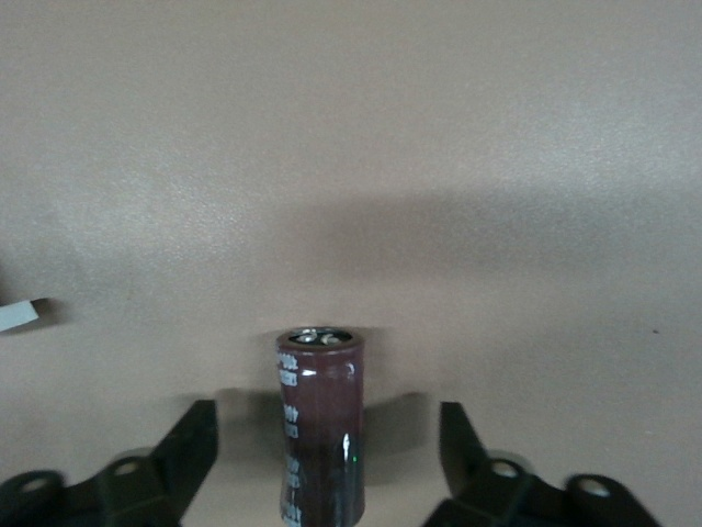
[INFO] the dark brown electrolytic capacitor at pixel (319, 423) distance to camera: 12.9 centimeters
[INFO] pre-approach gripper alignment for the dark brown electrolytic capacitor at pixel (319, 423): 0.0 centimeters to the left, then 1.8 centimeters up
